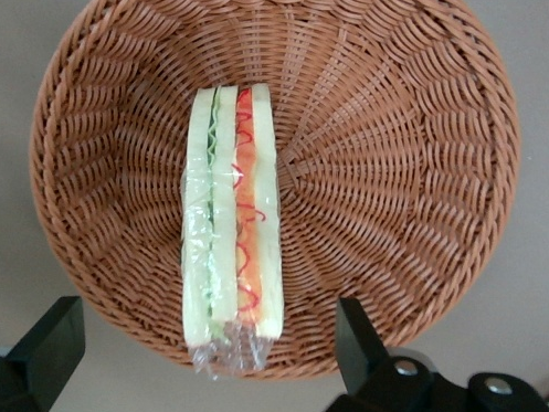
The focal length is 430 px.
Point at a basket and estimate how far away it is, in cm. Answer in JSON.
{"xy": [386, 117], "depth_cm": 28.7}
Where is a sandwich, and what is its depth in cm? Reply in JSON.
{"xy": [231, 228], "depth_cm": 22.0}
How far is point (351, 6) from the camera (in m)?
0.255
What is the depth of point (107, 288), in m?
0.293
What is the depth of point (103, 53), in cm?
25.2
